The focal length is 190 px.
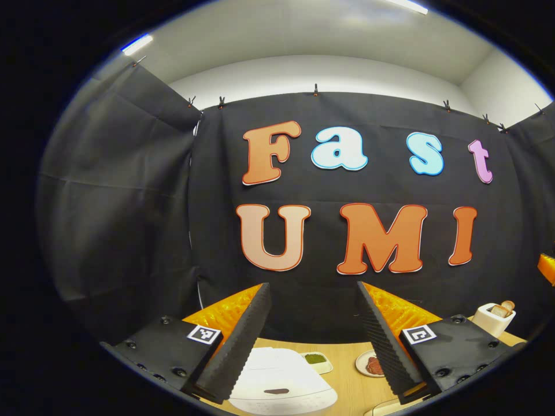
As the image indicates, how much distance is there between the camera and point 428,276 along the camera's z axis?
488 millimetres

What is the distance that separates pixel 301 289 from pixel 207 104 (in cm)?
132.9

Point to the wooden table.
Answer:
(346, 387)

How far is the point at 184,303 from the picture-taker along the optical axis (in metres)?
0.723

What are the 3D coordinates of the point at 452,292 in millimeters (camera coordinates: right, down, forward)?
(714, 413, 429)

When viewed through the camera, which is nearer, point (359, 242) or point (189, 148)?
point (359, 242)

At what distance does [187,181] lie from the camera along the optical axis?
893 millimetres

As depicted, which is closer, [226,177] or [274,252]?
[274,252]

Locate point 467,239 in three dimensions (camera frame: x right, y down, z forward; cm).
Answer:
(73.9, 14.3, 42.8)

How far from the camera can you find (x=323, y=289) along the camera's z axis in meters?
0.639

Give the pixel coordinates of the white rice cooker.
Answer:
[282, 387]

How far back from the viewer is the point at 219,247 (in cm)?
86.2

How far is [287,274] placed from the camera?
0.700 meters

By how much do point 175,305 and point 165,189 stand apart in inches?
23.77

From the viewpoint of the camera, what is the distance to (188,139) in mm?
895

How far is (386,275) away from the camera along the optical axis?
22.09 inches

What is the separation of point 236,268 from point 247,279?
100mm

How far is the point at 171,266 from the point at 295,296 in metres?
0.575

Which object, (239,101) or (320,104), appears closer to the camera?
(320,104)
